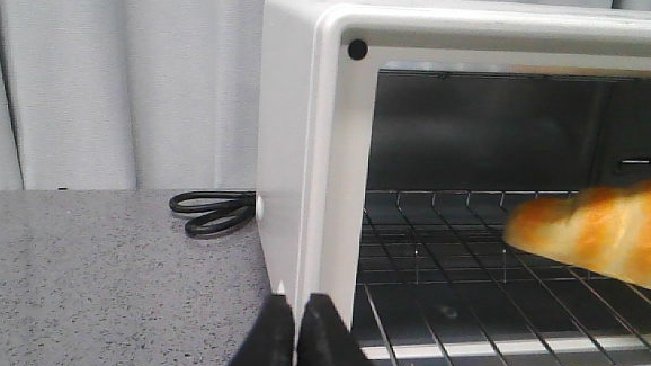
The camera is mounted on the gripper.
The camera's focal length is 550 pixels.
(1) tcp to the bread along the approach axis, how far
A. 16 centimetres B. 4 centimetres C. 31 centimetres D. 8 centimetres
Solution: A
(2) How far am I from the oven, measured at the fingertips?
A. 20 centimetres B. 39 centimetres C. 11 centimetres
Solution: B
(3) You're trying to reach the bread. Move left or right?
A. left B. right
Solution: B
